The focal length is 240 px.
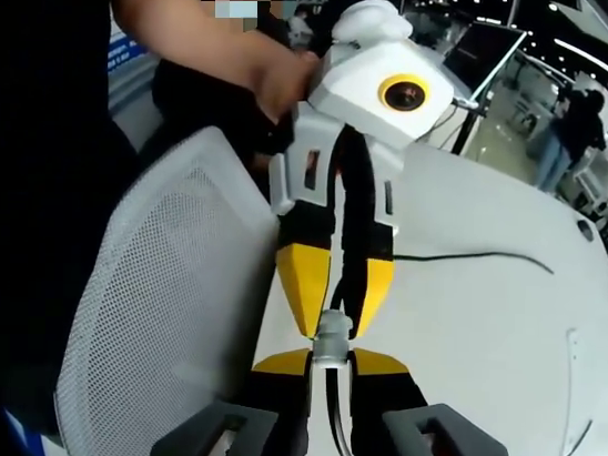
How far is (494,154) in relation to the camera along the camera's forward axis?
2.001 m

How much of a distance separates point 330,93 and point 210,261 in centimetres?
22.7

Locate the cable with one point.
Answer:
[333,403]

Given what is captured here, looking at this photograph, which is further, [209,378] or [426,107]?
[209,378]

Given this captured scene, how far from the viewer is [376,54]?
87mm

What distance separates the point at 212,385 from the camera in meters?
0.211

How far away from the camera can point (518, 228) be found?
350 mm

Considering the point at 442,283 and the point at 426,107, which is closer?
the point at 426,107

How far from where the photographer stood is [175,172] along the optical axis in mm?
217

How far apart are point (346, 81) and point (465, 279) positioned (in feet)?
1.065

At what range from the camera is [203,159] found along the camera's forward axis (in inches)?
9.55

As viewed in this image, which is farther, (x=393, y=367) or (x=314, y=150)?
(x=314, y=150)

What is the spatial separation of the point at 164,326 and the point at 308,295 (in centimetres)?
18.7

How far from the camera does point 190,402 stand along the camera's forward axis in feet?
0.609

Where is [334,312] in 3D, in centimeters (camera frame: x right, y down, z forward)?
(1.5, 4.4, 11.6)

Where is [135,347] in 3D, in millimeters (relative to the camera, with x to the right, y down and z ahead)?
(-164, 111, 160)

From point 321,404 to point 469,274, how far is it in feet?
0.926

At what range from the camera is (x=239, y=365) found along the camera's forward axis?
9.39 inches
